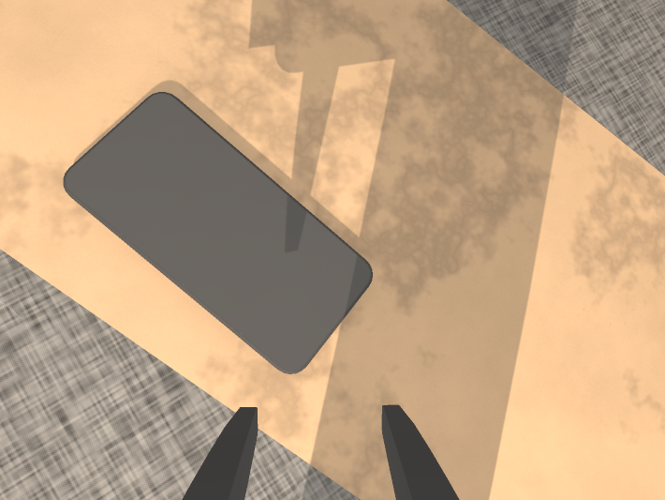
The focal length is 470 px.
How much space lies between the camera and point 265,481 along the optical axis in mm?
233

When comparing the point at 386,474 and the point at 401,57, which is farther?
the point at 401,57

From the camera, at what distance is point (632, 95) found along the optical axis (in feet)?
1.079

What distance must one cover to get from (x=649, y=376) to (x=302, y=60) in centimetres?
28.5

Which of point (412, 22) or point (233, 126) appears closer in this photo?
point (233, 126)

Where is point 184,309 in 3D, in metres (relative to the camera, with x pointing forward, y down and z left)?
(0.239, 0.030, 0.075)

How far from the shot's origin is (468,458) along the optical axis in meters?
0.257

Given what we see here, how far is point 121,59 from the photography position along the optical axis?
0.255 m

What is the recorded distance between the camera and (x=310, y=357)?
24.0 cm

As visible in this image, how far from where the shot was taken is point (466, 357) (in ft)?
0.875

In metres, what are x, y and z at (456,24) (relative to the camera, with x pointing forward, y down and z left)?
(0.307, -0.146, -0.080)

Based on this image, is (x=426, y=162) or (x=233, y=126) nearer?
(x=233, y=126)

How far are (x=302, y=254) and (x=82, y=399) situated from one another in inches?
4.92

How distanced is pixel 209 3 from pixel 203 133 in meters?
0.084

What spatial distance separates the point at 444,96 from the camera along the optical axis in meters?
0.295

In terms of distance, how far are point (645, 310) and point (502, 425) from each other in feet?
0.406

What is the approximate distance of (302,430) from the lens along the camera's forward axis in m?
0.241
